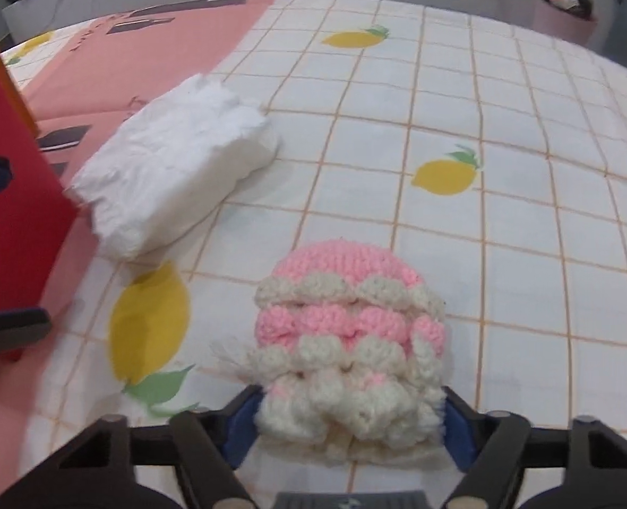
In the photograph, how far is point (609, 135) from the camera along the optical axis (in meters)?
0.250

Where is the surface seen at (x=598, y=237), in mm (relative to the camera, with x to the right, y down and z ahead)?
(173, -15, 198)

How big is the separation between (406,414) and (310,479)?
0.067 m

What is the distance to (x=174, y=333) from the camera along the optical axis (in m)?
0.184

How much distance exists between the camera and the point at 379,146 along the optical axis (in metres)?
0.244

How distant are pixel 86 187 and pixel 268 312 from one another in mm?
147

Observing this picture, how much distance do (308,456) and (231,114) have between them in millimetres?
190

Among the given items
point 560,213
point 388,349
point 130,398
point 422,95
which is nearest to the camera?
point 388,349

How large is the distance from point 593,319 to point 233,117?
23.2cm

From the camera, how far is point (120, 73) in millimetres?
336

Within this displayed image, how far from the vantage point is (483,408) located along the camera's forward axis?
0.154m

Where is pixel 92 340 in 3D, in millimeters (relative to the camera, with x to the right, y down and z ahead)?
(-120, 42, 186)

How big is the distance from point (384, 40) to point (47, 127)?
32.4 centimetres

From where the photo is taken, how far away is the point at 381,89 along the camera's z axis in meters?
0.281

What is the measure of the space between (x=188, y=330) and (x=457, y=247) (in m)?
0.143

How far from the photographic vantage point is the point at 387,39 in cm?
32.9

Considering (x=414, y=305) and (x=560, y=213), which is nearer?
(x=414, y=305)

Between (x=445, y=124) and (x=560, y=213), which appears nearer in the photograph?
(x=560, y=213)

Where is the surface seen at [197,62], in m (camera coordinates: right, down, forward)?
(-0.109, -0.178, 0.326)

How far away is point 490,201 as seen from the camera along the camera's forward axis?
216 millimetres

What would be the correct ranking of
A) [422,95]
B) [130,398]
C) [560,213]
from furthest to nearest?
[422,95] → [560,213] → [130,398]

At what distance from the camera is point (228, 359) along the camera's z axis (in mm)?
174

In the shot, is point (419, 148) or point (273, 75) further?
point (273, 75)
